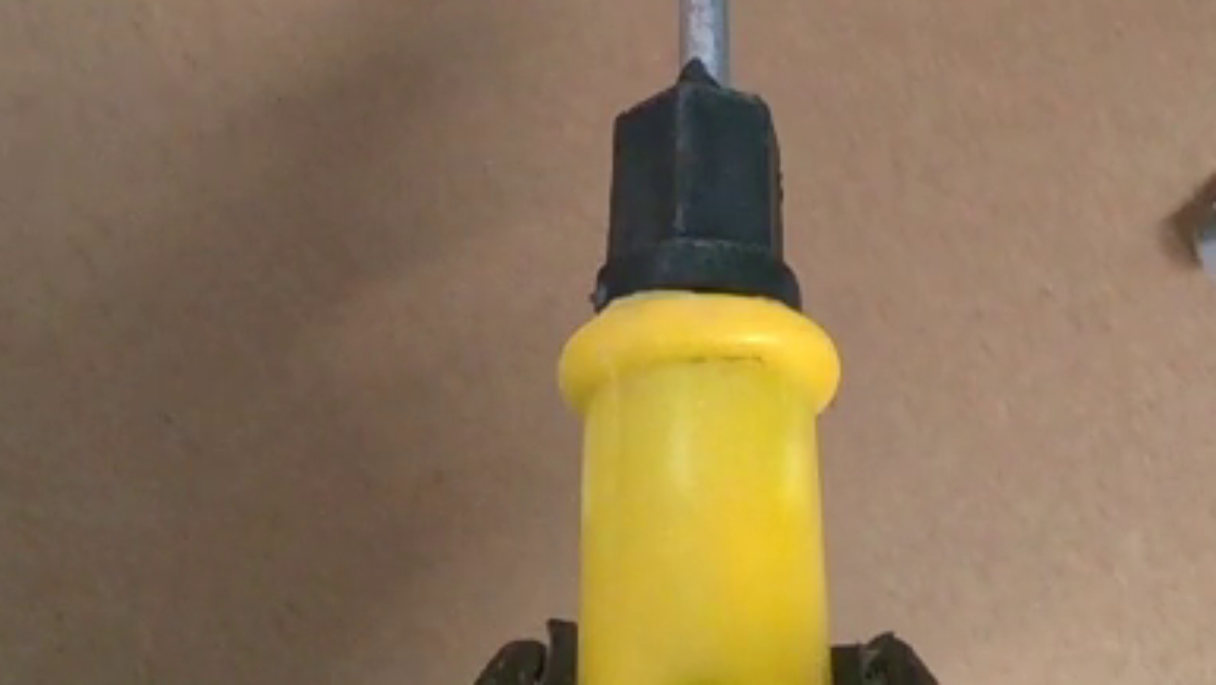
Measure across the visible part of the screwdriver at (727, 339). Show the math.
True size ≈ 1.7 cm
Endpoints: (569, 340), (828, 339)
Size in the image = √((828 − 569)² + (340 − 339)²) = 259 px
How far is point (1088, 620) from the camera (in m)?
0.153
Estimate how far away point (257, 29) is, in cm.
13.6
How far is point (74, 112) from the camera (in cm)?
13.1
